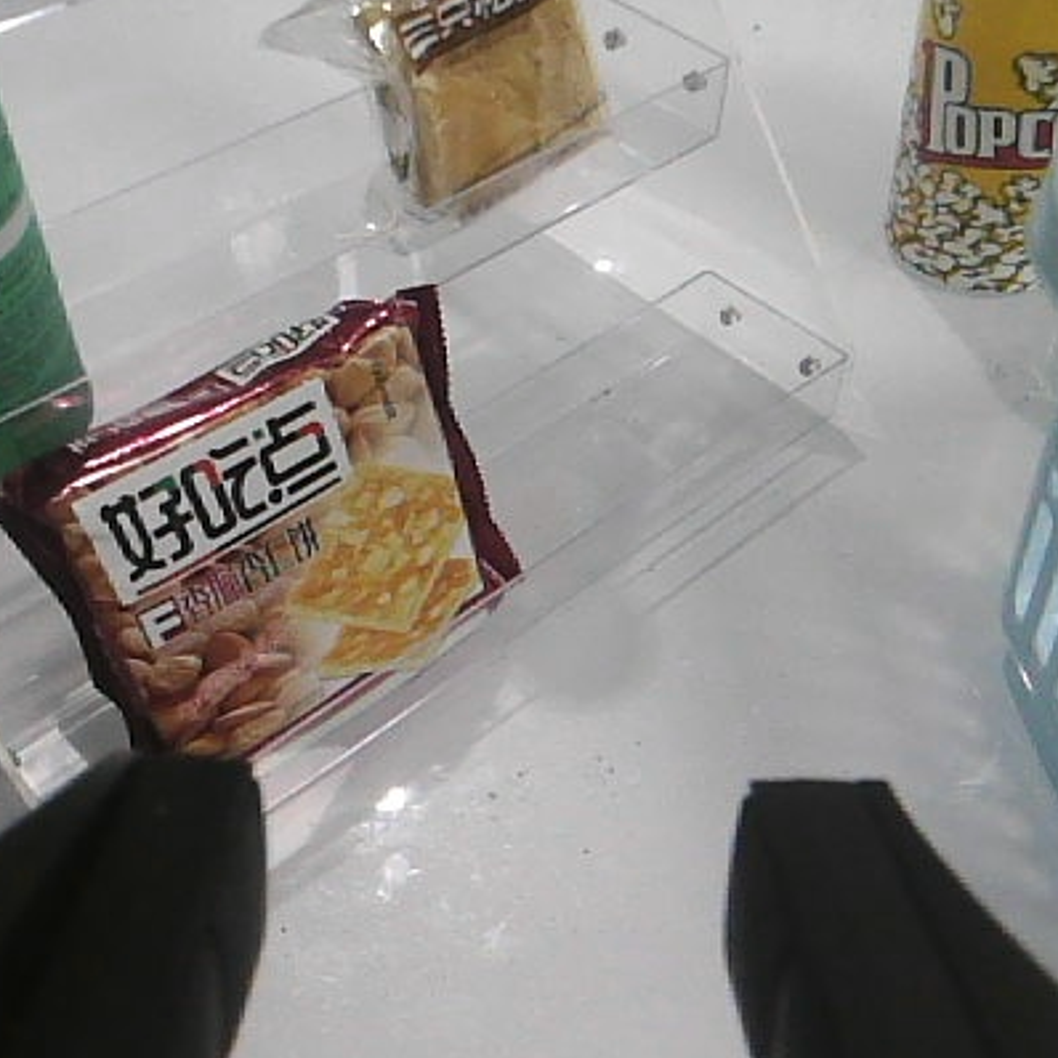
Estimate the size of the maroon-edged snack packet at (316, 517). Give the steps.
Physical span ≈ 13.4 cm
Opposite edges: (82, 639), (464, 440)
Span in pixels = √((464 − 82)² + (639 − 440)²) = 431 px
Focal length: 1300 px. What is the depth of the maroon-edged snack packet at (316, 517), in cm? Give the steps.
Distance = focal length × physical span / span in pixels = 1300 × 13.4 / 431 = 40.4 cm
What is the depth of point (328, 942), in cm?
39.1
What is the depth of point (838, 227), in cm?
62.8
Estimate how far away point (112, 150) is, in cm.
67.6
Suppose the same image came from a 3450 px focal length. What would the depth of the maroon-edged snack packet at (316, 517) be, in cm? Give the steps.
Distance = focal length × physical span / span in pixels = 3450 × 13.4 / 431 = 107.3 cm
